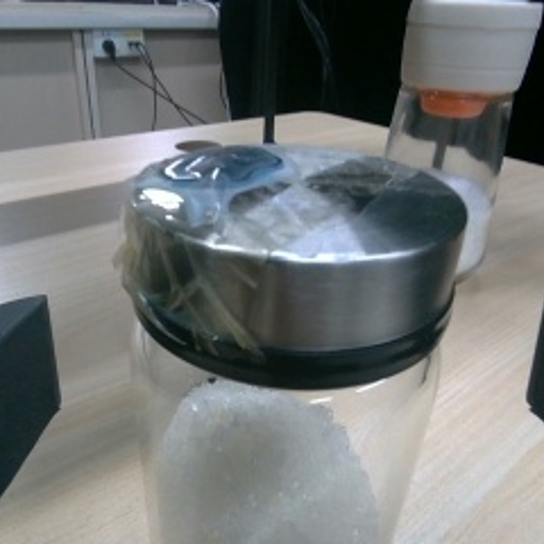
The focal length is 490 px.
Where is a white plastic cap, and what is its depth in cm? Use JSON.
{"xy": [470, 37], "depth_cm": 30.4}
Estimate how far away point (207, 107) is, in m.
1.878
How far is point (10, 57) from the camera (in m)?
1.425
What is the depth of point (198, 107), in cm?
185.7
